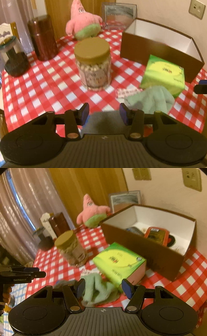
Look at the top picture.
- Tell me the distance between the pink plush star at pixel (84, 22) and the point at (84, 131). I need it in cm. No need to be exact. Just the number.
= 46
- Camera distance of the pink plush star at pixel (84, 22) (cm)? No need to be exact. Just the number.
= 44
- What distance is the lidded jar at pixel (93, 63) from the camera at (cm)? No need to be exact. Just the number.
= 25
- Is the gap between the camera and the point at (32, 102) smaller than 60 centimetres? True or false?
= true
